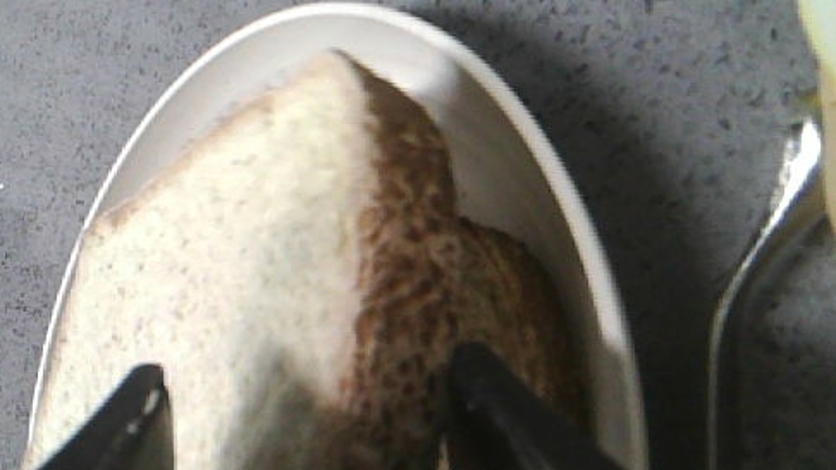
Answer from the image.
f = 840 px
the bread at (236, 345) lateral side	left
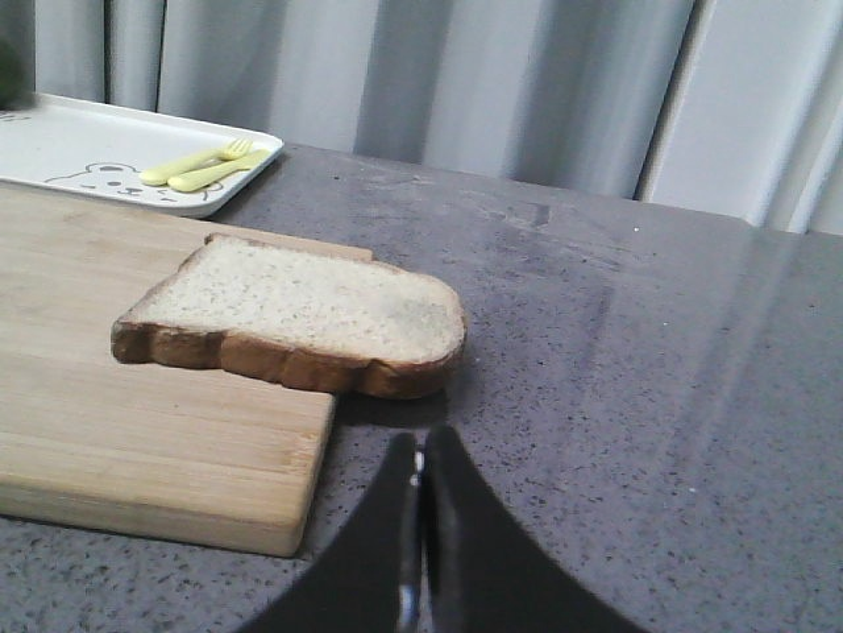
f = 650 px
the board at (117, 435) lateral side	left
